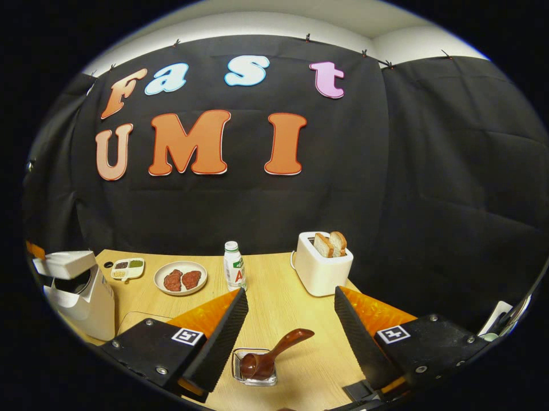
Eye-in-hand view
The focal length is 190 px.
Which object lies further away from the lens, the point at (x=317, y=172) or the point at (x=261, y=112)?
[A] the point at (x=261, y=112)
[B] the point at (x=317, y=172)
B

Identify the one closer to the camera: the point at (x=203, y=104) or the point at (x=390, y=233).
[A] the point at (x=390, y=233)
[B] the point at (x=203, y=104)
B

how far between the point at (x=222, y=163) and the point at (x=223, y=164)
6 mm

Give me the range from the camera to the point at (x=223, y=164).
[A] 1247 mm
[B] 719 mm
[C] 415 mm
B

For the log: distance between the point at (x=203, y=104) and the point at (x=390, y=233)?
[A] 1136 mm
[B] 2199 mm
A

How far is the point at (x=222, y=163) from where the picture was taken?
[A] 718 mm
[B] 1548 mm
A

